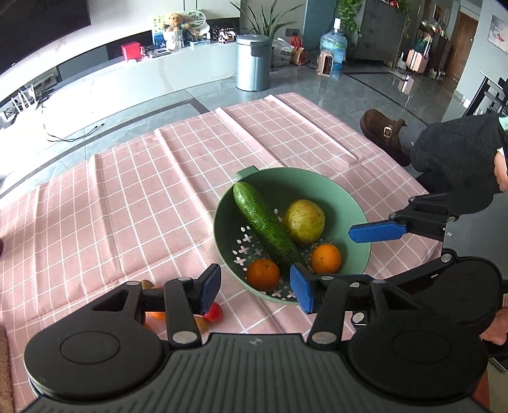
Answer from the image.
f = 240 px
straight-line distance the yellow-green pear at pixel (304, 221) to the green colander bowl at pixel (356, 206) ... 8 cm.
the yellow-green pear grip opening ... 6 cm.
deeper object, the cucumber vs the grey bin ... The grey bin.
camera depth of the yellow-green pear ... 31 cm.
